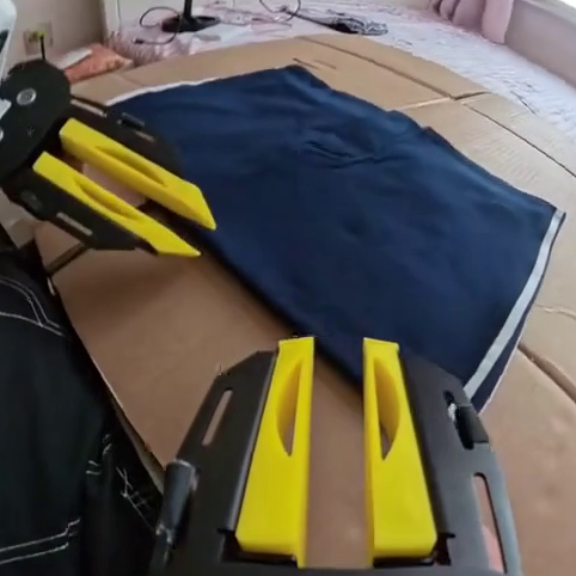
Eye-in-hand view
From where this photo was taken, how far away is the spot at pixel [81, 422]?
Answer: Estimated at 35 centimeters.
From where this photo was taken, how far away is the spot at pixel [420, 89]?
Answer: Estimated at 109 centimeters.
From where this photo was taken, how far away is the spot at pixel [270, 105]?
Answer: Estimated at 79 centimeters.
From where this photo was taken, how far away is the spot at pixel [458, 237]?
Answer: Estimated at 52 centimeters.
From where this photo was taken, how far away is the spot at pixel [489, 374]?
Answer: Estimated at 37 centimeters.
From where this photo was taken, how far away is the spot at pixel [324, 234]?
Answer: Estimated at 52 centimeters.
